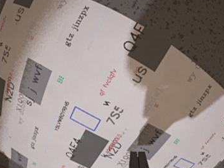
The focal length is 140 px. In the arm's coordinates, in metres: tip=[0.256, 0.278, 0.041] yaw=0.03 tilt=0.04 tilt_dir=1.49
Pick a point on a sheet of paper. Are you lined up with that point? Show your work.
Sheet of paper: at (99, 96)
Going straight down, the gripper lands at: (135, 148)
Offset right in the image ≈ -0.031 m
Offset up in the image ≈ 0.051 m
Image right, in the arm's axes = (cos(yaw), sin(yaw)) = (cos(0.03), sin(0.03)) = (1.000, 0.030)
Image up, in the arm's axes = (-sin(yaw), cos(yaw)) = (-0.030, 1.000)
Move = offset right * image right + offset up * image up = -0.031 * (1.000, 0.030) + 0.051 * (-0.030, 1.000) = (-0.033, 0.050) m
New position = tip + move = (0.256, 0.278) + (-0.033, 0.050) = (0.223, 0.328) m
Distance to move = sqrt((-0.033)^2 + 0.050^2) = 0.060 m
Lined up (within 0.02 m)? 0.060 >= 0.02, so no
